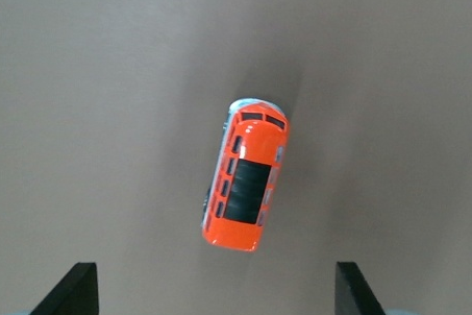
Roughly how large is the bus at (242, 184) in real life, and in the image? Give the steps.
Actual size ≈ 12.4 cm
Edges: (226, 247), (264, 101)
Size in the image = √((264 − 226)² + (247 − 101)²) = 151 px
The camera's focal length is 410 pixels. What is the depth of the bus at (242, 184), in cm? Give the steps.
Depth = focal length × actual size / size in the image = 410 × 12.4 / 151 = 33.7 cm
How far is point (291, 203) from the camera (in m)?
0.379
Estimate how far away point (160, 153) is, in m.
0.360
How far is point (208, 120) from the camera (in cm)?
35.9
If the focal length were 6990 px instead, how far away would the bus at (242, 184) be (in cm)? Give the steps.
Depth = focal length × actual size / size in the image = 6990 × 12.4 / 151 = 574.0 cm
